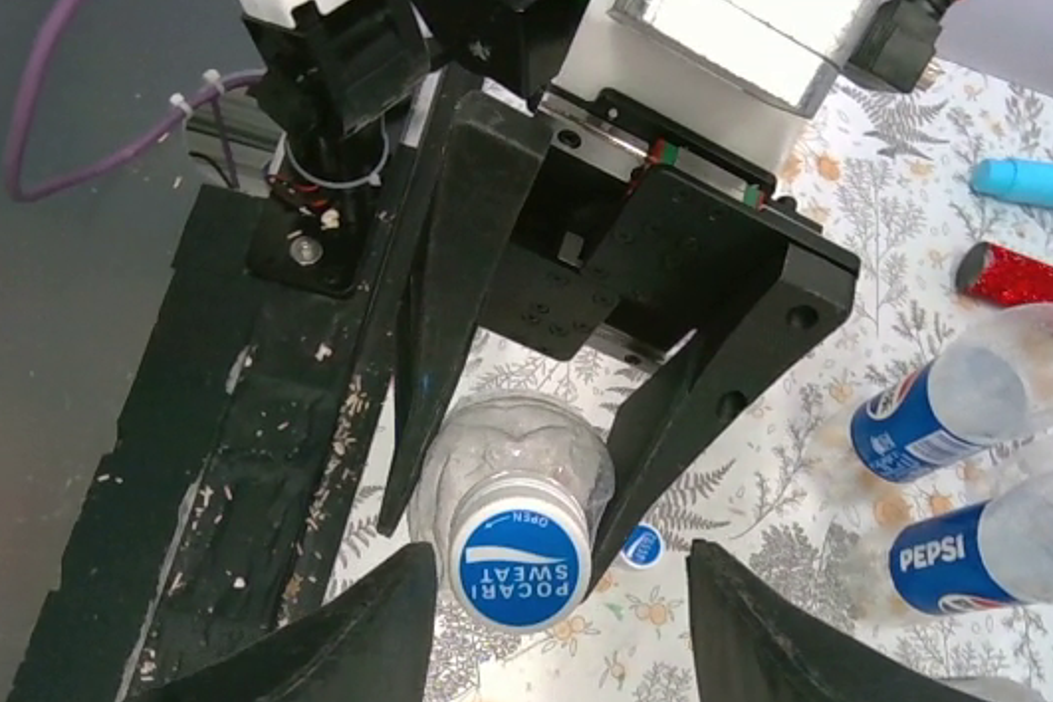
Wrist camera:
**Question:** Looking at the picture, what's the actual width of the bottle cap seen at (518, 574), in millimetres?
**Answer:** The bottle cap seen at (518, 574): about 29 millimetres.

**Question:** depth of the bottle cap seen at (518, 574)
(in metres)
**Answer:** That's 0.160 metres.

